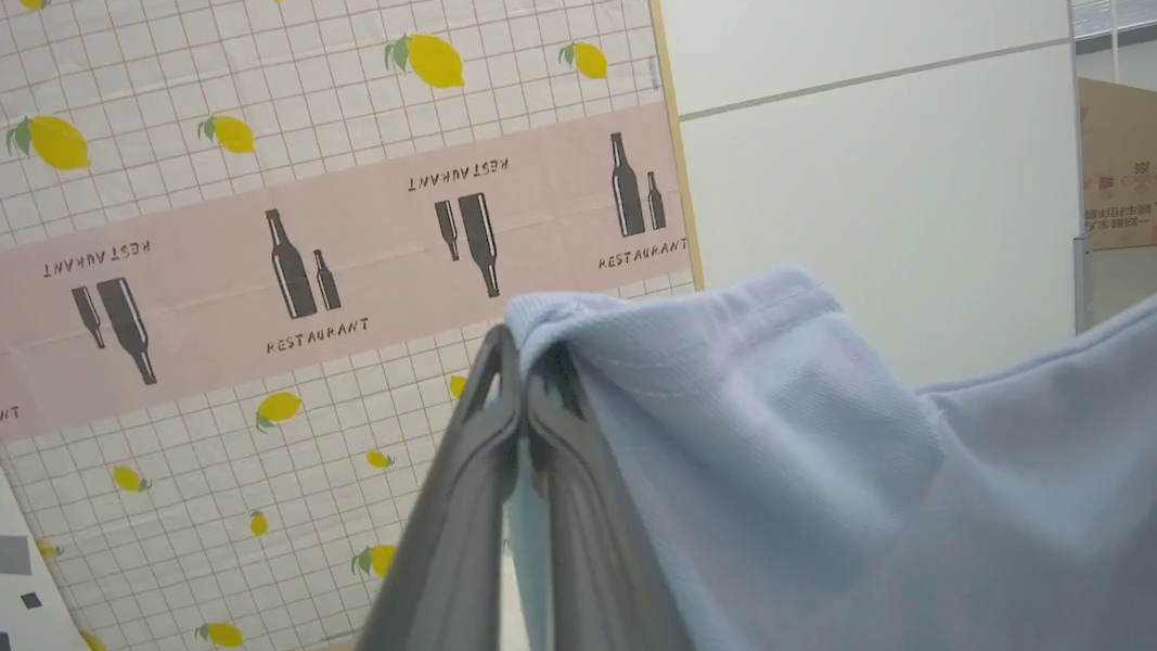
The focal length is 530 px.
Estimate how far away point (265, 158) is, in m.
0.824
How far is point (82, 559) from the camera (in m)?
0.891
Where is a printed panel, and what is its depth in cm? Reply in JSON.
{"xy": [244, 202], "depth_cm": 82.9}
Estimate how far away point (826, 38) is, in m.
1.141
